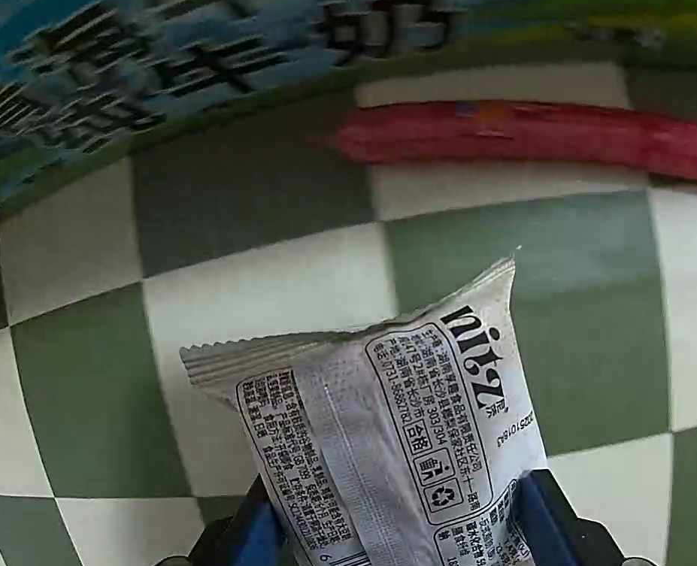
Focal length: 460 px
Of point [429, 346] and point [274, 239], the one in front from the camera's view is point [429, 346].
The actual distance between point [463, 222] and point [192, 174] is close to 7.9 cm.
Between point [489, 199] and point [274, 239], the distance is 5.8 cm.
